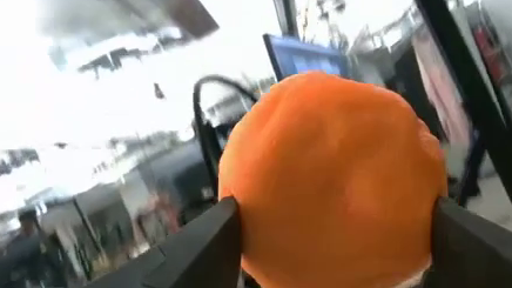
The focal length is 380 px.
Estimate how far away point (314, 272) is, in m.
0.10
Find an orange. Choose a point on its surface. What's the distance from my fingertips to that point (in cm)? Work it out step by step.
Where the fingertips would meet: pixel (336, 214), depth ≈ 11.0 cm
Orange: pixel (334, 173), depth ≈ 9.9 cm
Forward = object depth - fingertip depth = 9.9 - 11.0 = -1.1 cm
Right of the fingertips ≈ -0.2 cm
Down from the fingertips ≈ -1.2 cm
Straight-line distance = √(forward² + right² + down²) = √((-1.1)² + (-0.2)² + (-1.2)²) = 1.6 cm
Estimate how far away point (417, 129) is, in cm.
10.5
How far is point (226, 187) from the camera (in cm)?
10.7
